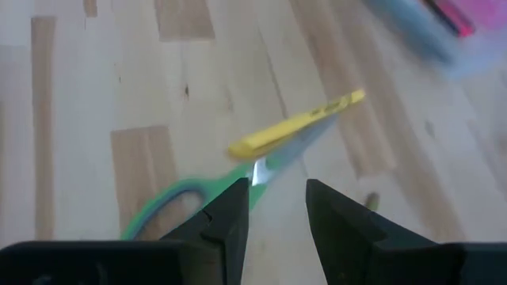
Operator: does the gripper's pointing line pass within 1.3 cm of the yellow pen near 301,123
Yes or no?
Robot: no
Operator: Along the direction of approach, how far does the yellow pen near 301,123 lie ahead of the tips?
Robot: approximately 10.7 cm
